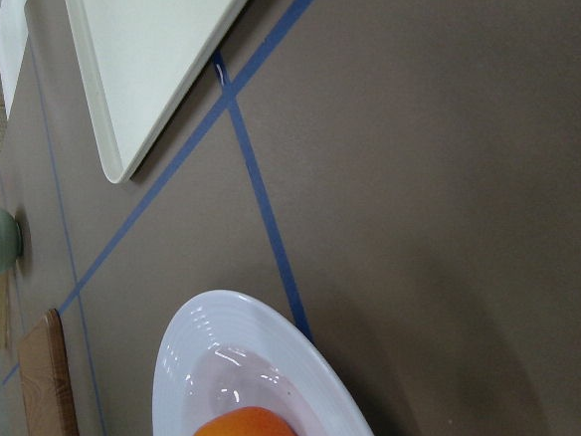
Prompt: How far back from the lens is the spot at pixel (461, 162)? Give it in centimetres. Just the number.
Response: 17.1

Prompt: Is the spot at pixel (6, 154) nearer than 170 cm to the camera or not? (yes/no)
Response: Yes

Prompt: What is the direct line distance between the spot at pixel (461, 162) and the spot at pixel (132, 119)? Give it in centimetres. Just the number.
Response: 30.6

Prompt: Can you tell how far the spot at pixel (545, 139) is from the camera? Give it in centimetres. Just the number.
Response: 14.8

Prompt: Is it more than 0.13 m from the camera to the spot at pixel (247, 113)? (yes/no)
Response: Yes

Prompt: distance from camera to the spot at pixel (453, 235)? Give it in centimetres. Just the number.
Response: 17.5

